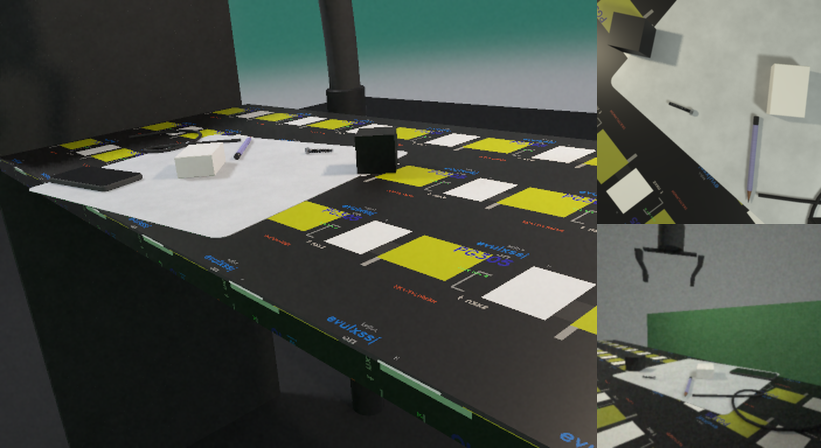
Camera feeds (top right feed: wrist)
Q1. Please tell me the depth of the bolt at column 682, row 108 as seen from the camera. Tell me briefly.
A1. That's 14.9 inches.

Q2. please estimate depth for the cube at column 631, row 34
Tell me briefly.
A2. I'd say 13.4 inches.

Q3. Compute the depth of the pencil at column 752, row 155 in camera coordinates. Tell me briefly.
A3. It's 14.5 inches away.

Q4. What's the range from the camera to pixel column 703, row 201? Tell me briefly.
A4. It's about 15.3 inches away.

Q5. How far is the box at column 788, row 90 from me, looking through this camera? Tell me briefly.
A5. 13.4 inches.

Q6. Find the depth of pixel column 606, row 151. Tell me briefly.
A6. Maybe 15.8 inches.

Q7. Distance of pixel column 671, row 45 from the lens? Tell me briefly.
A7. Depth: 15.1 inches.

